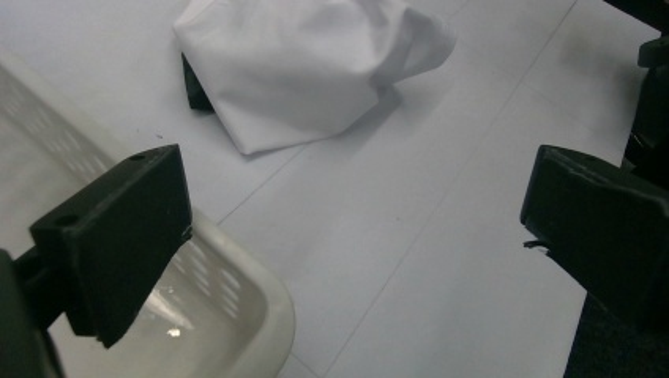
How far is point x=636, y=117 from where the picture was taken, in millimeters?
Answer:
It's roughly 334 mm from the lens.
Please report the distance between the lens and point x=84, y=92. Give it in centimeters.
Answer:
I'd say 21.0 cm.
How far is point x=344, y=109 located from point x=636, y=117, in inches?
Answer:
Around 12.3 in.
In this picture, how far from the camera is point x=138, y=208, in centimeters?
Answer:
It's about 6.8 cm away.
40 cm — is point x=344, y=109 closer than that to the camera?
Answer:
yes
